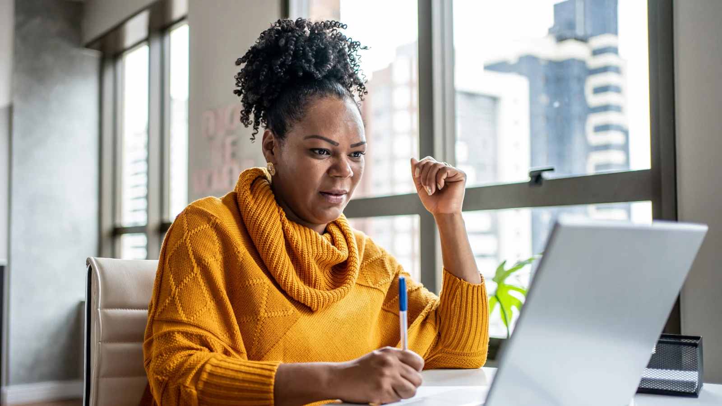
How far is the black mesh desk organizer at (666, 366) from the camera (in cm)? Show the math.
Edge pixels: (639, 384), (702, 384)
Physical size ≈ 10.6 cm
Size in pixels = 702 - 639 = 63 px
Focal length ≈ 610 px
Distance from the camera = focal length * physical size / size in pixels = 610 * 10.6 / 63 = 102.6 cm
